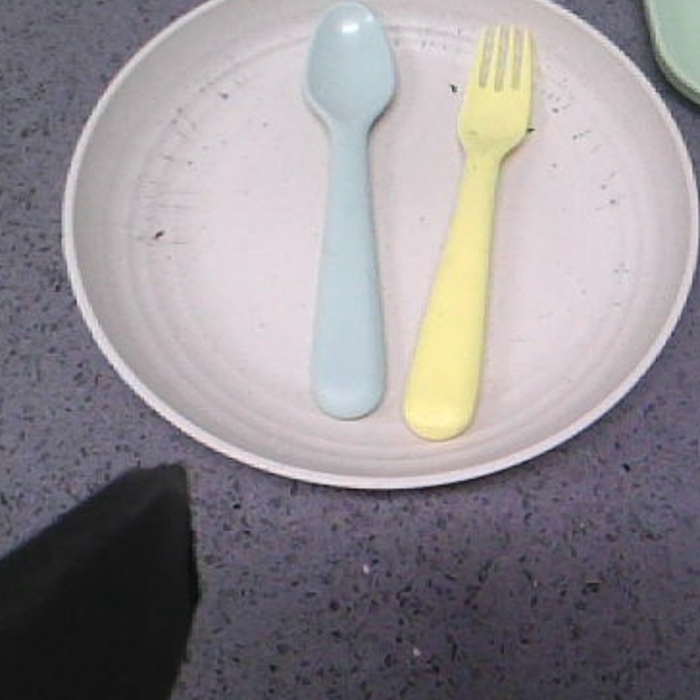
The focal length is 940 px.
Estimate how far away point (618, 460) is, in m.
0.288
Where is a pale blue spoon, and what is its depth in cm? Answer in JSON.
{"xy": [350, 75], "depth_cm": 34.1}
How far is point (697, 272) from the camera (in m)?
0.323
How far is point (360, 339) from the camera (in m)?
0.294
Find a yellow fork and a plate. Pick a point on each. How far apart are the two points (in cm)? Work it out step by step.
Yellow fork: at (495, 116), depth: about 34.1 cm
Plate: at (197, 183), depth: about 32.5 cm
Gap across the image: about 10.6 cm
Depth gap = 34.1 - 32.5 = 1.6 cm
Straight-line distance = sqrt(gap across the image^2 + depth gap^2) = sqrt(10.6^2 + 1.6^2) = 10.7 cm
